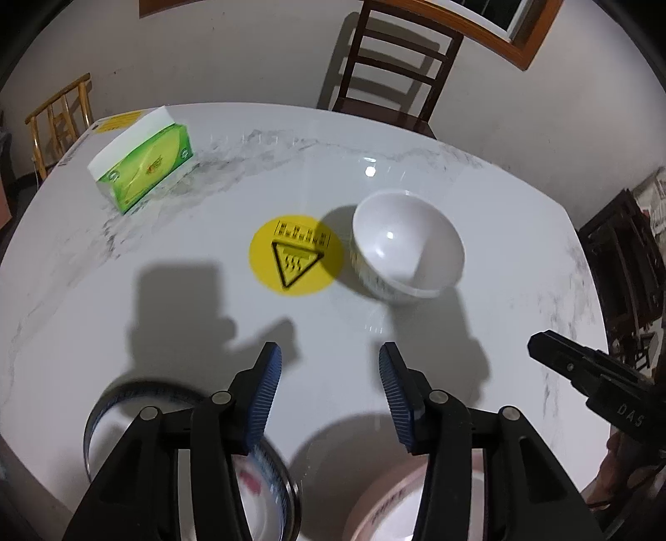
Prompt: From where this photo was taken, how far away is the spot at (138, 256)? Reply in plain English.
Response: The depth of the spot at (138, 256) is 22.6 cm.

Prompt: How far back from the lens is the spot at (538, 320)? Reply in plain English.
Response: The estimated depth of the spot at (538, 320) from the camera is 28.7 cm.

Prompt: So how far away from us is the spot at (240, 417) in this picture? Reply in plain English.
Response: The camera is separated from the spot at (240, 417) by 7.0 cm.

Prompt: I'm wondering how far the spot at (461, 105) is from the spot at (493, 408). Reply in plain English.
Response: distance from the spot at (493, 408) to the spot at (461, 105) is roughly 111.1 cm

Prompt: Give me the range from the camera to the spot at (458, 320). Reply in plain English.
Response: From where the picture was taken, the spot at (458, 320) is about 26.3 cm away.

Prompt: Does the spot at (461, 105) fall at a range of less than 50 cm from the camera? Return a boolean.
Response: False

